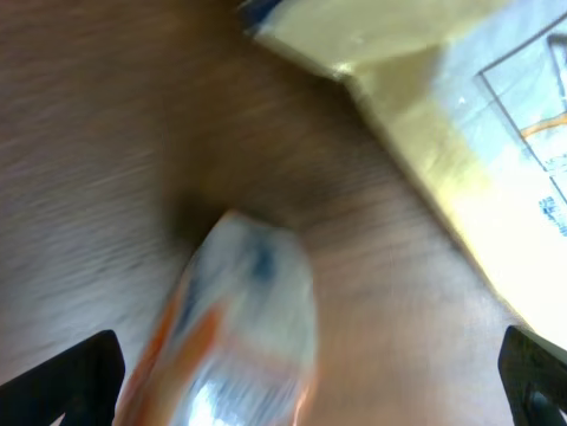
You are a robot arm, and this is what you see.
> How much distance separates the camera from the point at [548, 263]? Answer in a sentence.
The range from the camera to the point at [548, 263] is 121 mm.
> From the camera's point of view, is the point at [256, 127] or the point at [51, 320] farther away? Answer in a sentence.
When the point at [51, 320] and the point at [256, 127] are compared by camera distance, the farther is the point at [51, 320].
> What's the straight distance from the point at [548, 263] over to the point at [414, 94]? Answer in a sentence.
Measured point to point, the point at [548, 263] and the point at [414, 94] are 76 mm apart.
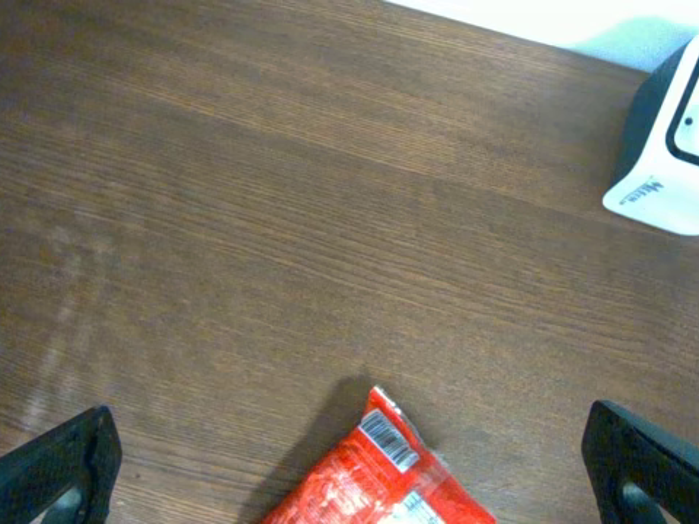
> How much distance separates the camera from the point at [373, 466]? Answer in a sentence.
The range from the camera to the point at [373, 466] is 302 mm.
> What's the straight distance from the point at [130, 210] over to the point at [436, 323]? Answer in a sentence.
Measured point to point, the point at [130, 210] and the point at [436, 323] are 255 mm apart.
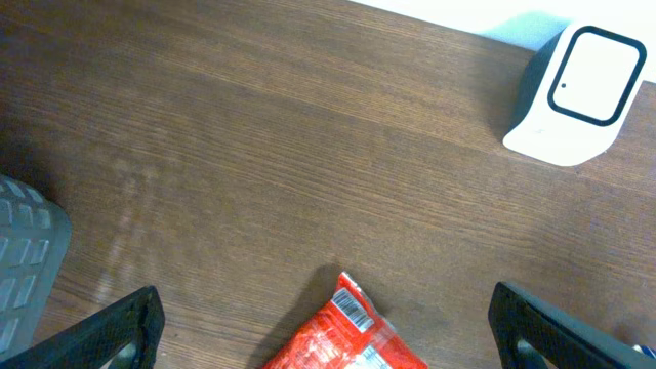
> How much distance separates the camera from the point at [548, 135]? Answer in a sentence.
The range from the camera to the point at [548, 135] is 342 mm.
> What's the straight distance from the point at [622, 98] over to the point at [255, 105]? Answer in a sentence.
Measured point to point, the point at [622, 98] and the point at [255, 105] are 380 mm apart.
